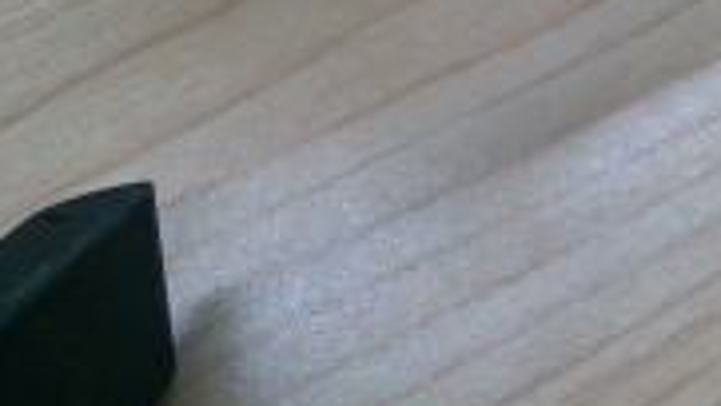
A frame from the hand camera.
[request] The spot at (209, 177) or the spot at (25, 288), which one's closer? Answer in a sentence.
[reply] Between the spot at (209, 177) and the spot at (25, 288), the nearer to the camera turns out to be the spot at (25, 288).
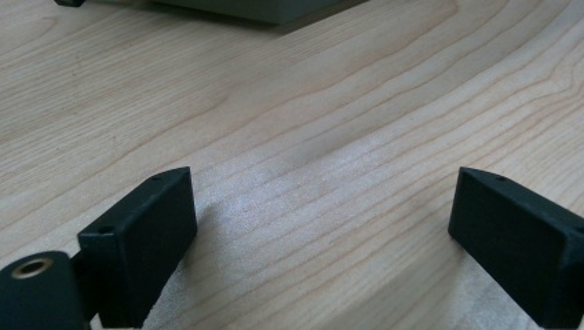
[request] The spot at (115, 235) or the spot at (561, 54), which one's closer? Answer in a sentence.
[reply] Between the spot at (115, 235) and the spot at (561, 54), the nearer to the camera turns out to be the spot at (115, 235).
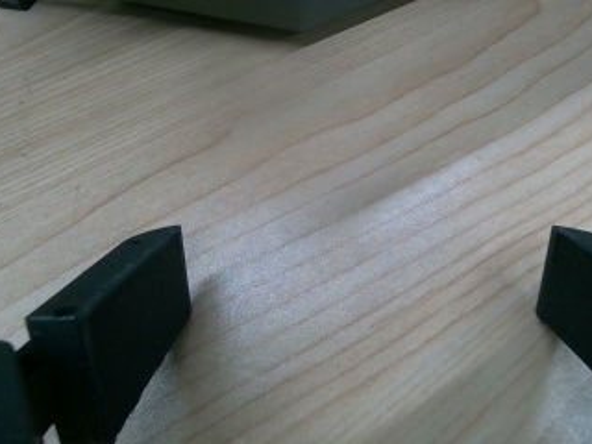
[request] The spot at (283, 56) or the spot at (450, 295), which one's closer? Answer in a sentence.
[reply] Between the spot at (283, 56) and the spot at (450, 295), the nearer to the camera turns out to be the spot at (450, 295).
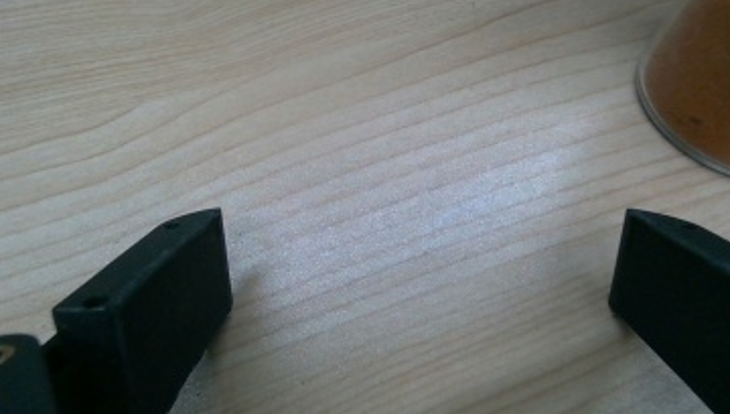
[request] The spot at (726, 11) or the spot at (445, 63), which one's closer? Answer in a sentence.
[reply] Between the spot at (726, 11) and the spot at (445, 63), the nearer to the camera turns out to be the spot at (726, 11).
